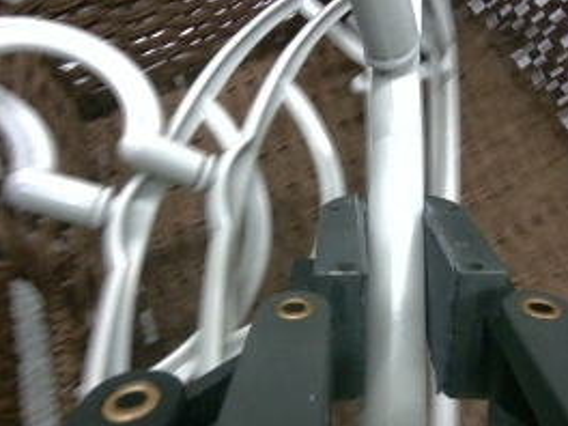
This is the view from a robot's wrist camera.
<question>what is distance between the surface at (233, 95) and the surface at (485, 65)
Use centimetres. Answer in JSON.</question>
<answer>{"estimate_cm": 15.1}</answer>
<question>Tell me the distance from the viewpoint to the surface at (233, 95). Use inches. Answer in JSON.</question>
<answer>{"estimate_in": 11.1}</answer>
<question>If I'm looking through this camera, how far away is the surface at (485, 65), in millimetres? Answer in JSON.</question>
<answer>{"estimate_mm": 262}</answer>
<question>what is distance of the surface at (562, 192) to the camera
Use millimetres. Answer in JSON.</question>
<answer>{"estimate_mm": 224}</answer>
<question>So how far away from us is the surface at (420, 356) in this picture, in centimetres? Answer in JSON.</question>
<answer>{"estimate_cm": 8.5}</answer>
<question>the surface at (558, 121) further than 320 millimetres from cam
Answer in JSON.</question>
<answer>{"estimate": false}</answer>
